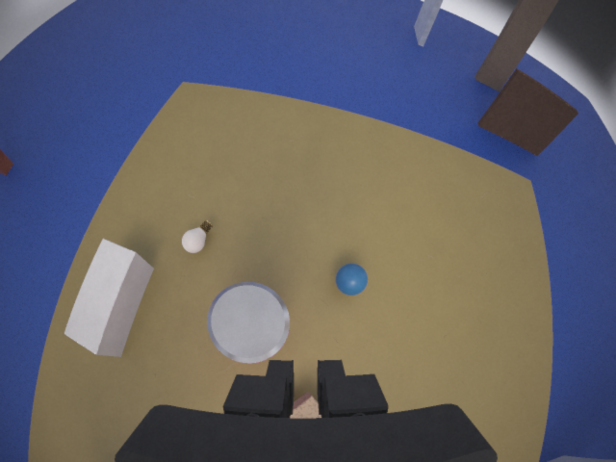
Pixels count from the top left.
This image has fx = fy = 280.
Q1. If you measured from the camera, would the box near (109, 299) or the spot at pixel (94, 130) be closer?
A1. box near (109, 299)

Q2. As seen in the photo, which lies farther from the camera: the bulb near (195, 238) or the spot at pixel (55, 89)?
A2. spot at pixel (55, 89)

Q3. depth from camera for the can near (248, 322)
Report lengths in millimetres.
A3. 208

Q4. What distance is there between the can near (248, 322) and the ball near (351, 279) (millimetres)?
A4. 149

Q5. How far does the camera sit from the ball near (351, 279) (millimetres)?
A5. 322

Q6. Find the distance between the spot at pixel (53, 244) and the camera. Report lengths in millimetres.
A6. 920

Q7. How far apart are the bulb near (195, 238) and the box near (109, 299) in real space, point to point (millimetres)?
A7. 130

Q8. In the actual world, the spot at pixel (94, 130) is how far from the spot at pixel (93, 89) (millimetres)?
A8. 491

